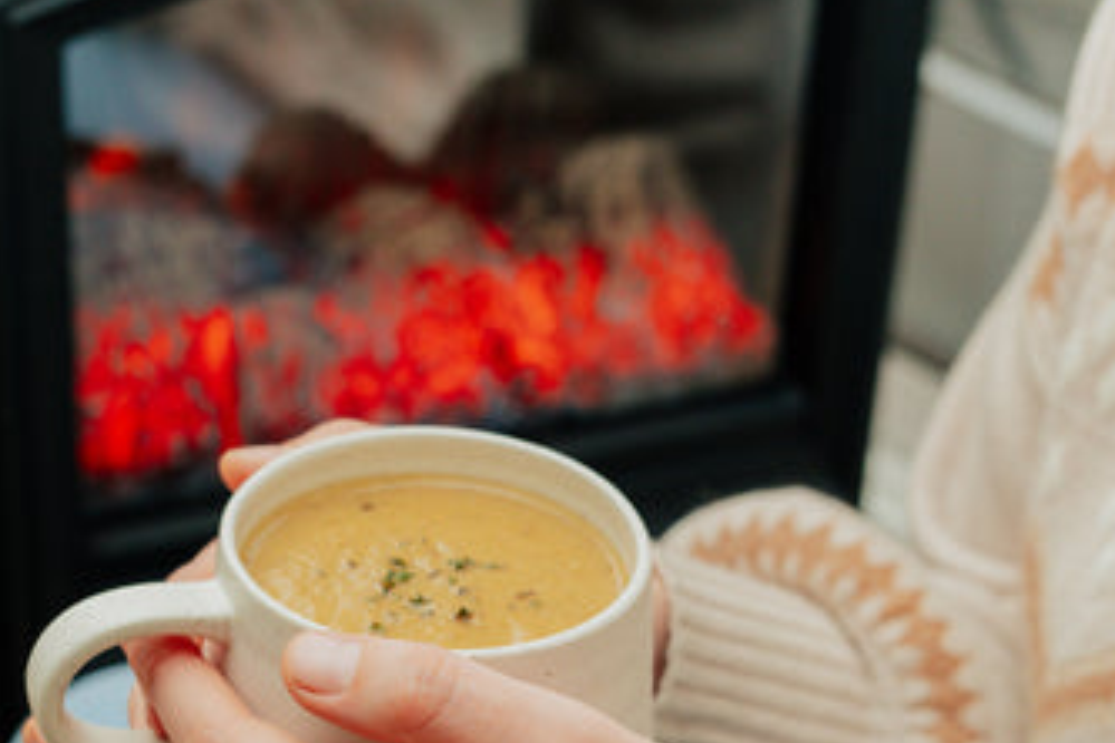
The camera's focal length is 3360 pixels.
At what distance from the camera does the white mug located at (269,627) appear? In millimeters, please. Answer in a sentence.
The camera sees the white mug located at (269,627) at a depth of 675 mm.

